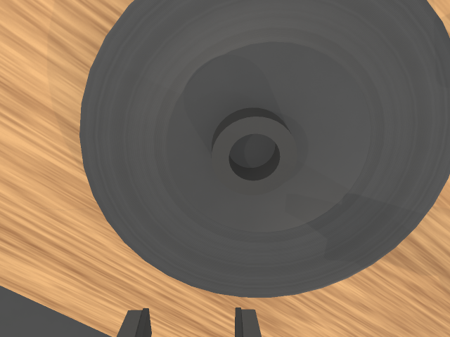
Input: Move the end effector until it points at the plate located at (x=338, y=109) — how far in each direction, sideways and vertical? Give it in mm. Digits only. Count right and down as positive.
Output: [+86, -38]
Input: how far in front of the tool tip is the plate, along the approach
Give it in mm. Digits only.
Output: 132
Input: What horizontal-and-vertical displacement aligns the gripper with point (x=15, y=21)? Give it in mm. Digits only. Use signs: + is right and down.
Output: [-107, -90]
